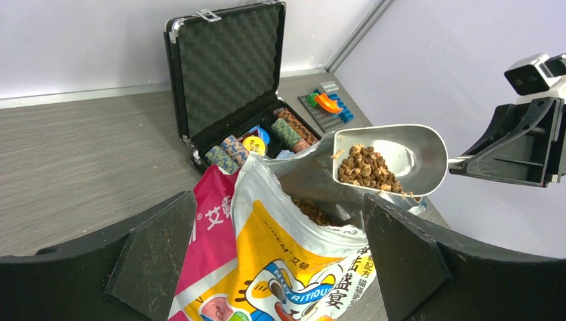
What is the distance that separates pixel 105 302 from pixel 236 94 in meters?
0.548

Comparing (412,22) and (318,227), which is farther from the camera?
(412,22)

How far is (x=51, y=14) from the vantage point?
390 mm

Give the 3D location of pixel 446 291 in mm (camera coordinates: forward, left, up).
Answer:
(73, -42, -33)

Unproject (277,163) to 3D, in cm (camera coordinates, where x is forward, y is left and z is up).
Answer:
(26.9, 0.5, -0.2)

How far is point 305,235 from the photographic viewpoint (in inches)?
8.66

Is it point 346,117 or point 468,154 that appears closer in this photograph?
point 468,154

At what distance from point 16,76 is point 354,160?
511 millimetres

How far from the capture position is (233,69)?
1.808ft

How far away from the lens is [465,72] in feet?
2.494

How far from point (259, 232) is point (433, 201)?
821 mm

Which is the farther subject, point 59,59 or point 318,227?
point 59,59

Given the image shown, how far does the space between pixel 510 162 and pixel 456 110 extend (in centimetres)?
54.2

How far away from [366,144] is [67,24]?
1.484 ft

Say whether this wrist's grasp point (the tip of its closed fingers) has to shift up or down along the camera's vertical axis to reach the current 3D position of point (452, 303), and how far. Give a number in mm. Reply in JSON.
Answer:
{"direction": "down", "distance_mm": 17}

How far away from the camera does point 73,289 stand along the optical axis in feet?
0.204

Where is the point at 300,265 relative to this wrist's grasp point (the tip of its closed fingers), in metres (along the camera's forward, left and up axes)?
(0.086, -0.018, -0.067)

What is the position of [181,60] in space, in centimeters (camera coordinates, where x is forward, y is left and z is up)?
(42.5, 15.1, 14.9)

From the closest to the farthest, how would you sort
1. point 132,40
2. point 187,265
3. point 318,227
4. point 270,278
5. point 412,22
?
point 318,227, point 270,278, point 187,265, point 132,40, point 412,22

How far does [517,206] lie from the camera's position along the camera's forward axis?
763mm

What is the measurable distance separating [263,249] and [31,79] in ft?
1.543

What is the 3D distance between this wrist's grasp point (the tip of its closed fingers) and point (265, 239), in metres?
0.123

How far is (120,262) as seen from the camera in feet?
0.265

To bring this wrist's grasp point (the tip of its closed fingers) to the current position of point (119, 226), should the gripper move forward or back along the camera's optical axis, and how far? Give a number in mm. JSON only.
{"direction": "back", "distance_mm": 54}

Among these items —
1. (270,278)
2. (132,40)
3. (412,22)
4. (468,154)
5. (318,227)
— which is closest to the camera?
(318,227)

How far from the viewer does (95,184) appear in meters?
0.438

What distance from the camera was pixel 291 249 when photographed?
23.1 cm
